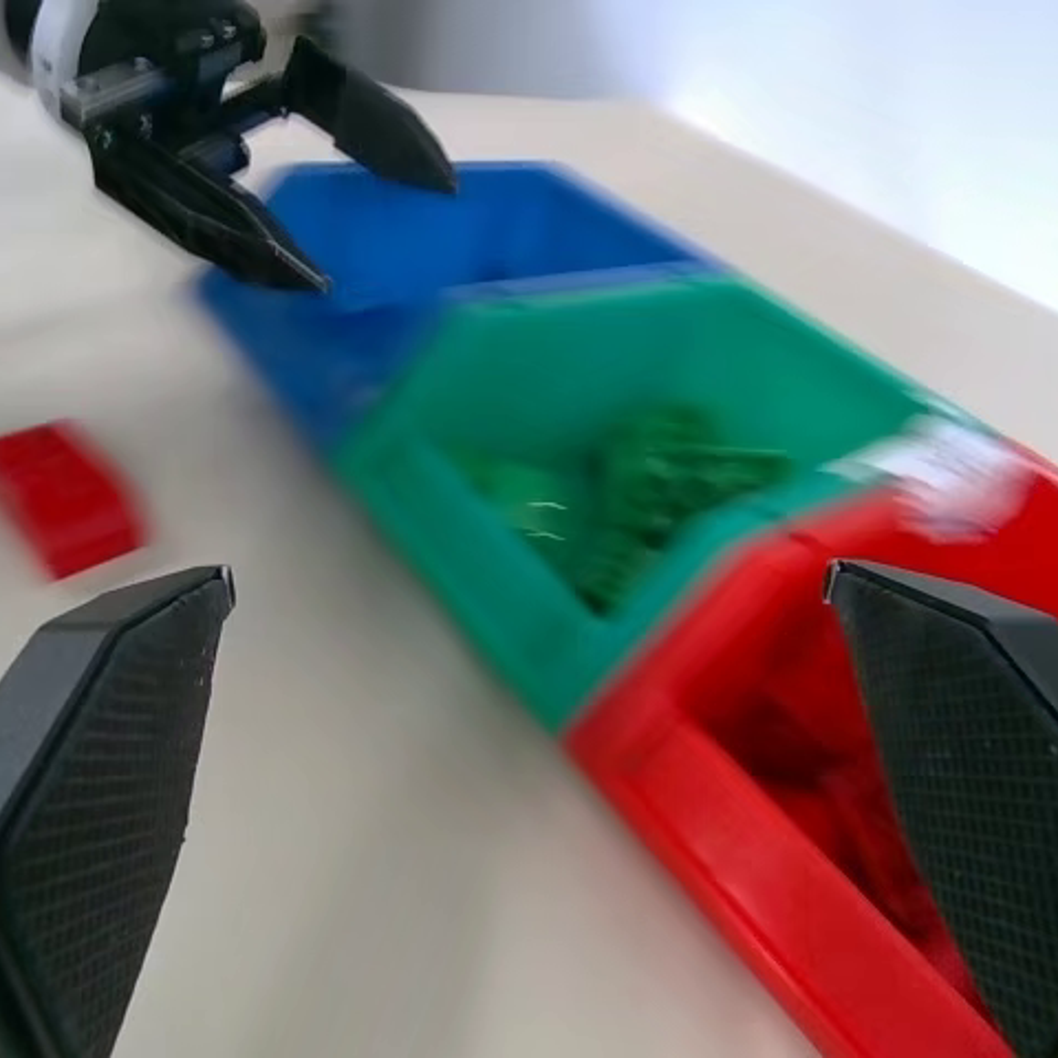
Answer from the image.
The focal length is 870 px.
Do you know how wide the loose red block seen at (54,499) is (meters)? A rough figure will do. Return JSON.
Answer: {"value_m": 0.03}
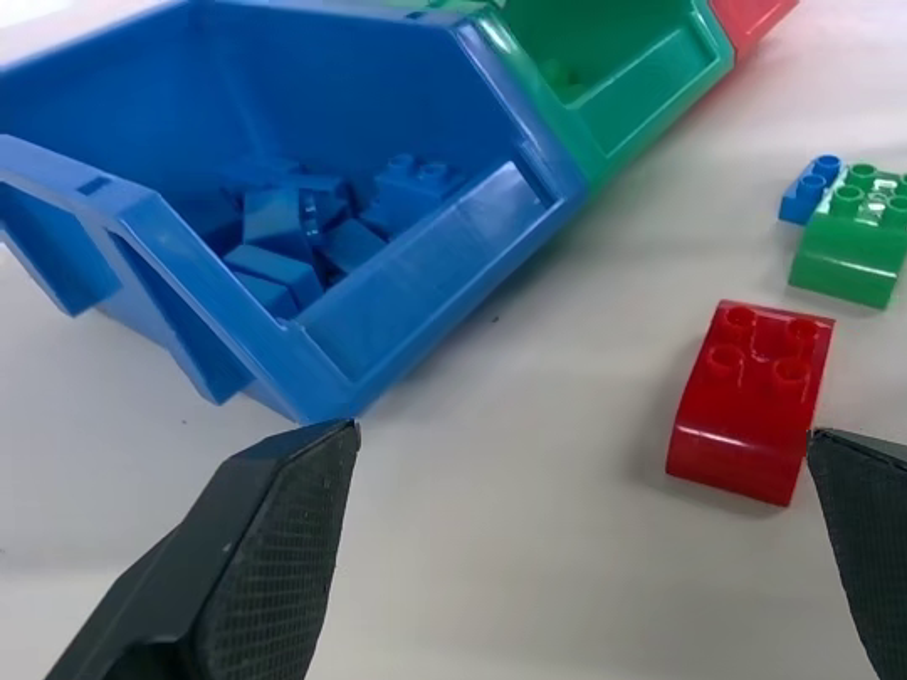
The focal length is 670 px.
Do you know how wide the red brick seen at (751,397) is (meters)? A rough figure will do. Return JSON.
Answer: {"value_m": 0.03}
